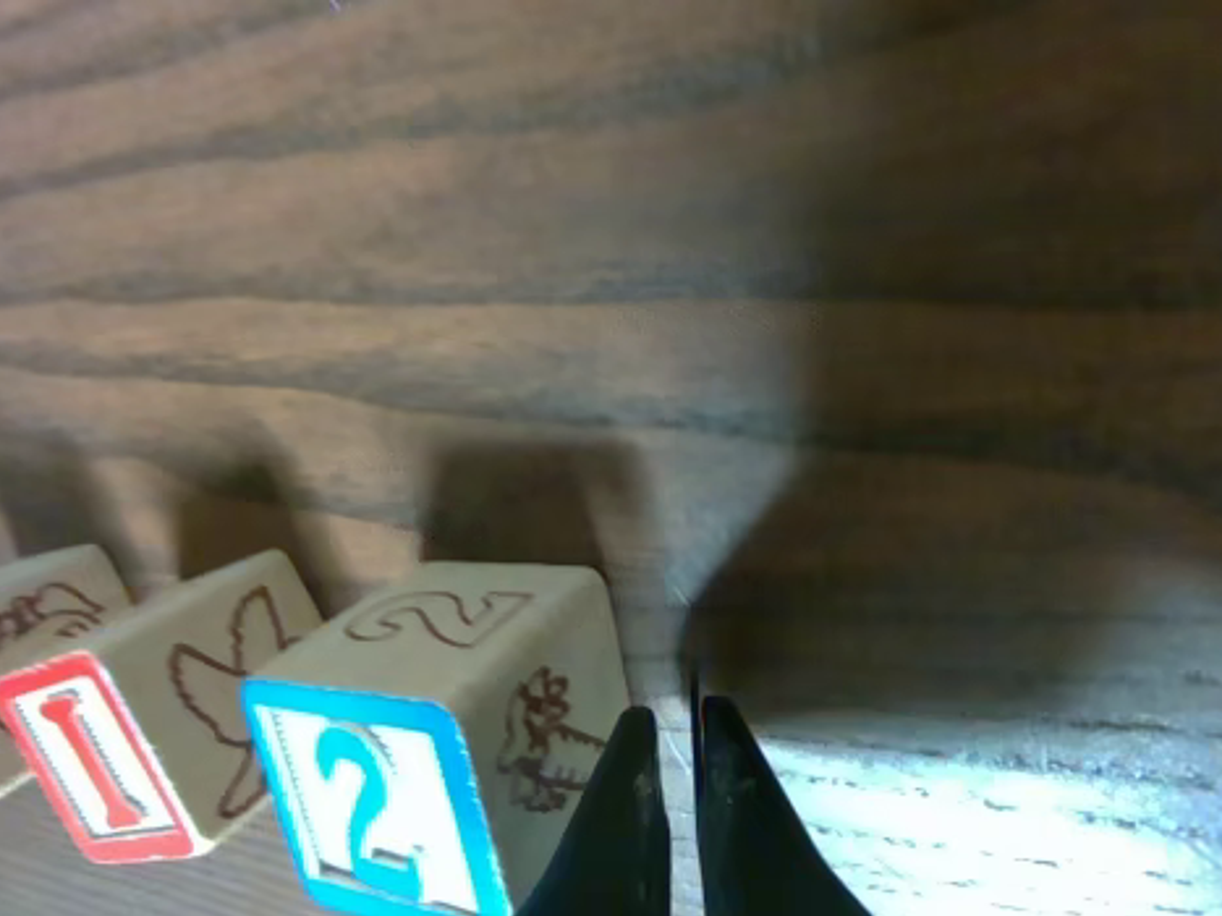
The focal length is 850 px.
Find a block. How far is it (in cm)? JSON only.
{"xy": [435, 710], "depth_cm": 7.9}
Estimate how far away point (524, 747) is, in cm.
8.6
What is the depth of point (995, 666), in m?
0.09
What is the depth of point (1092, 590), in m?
0.08
